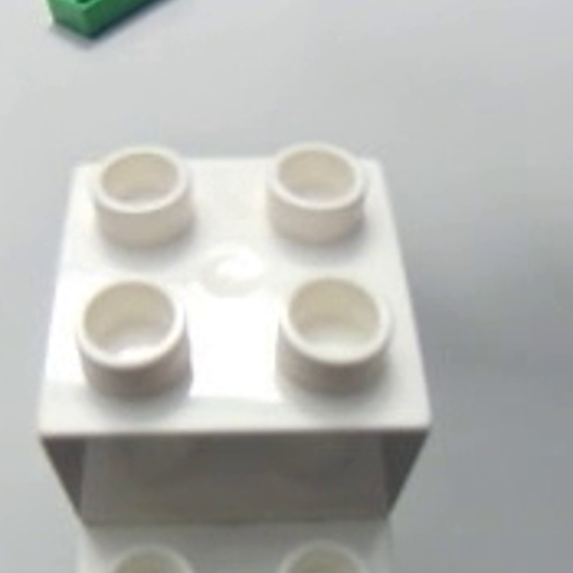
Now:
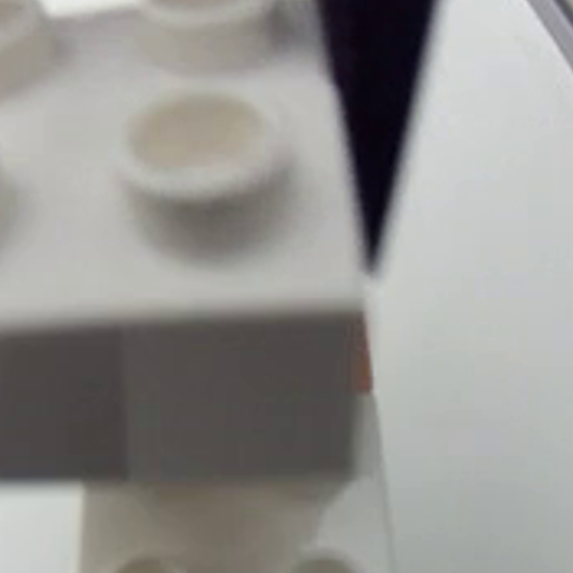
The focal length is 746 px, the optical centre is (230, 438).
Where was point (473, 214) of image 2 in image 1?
out of view
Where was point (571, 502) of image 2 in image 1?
out of view
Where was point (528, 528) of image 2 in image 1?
out of view
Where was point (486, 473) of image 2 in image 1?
out of view
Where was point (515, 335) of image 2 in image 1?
out of view
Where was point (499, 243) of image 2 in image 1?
out of view
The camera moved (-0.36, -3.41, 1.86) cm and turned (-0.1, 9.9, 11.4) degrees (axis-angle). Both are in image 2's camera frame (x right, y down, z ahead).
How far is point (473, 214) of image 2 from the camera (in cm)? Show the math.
Same point in image 1: out of view, so can't triangulate
Depth by eye ≈ 25.1 cm
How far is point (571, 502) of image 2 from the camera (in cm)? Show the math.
Same point in image 1: out of view, so can't triangulate
Depth by eye ≈ 21.2 cm
